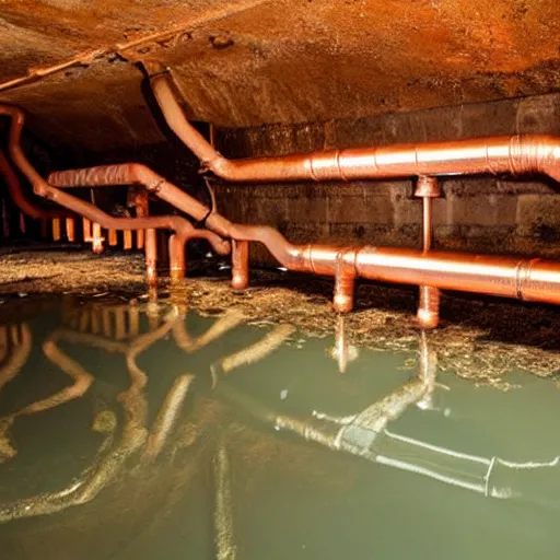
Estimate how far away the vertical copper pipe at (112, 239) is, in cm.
700.0
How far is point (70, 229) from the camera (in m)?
7.605
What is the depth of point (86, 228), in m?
7.238
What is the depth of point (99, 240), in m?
6.227
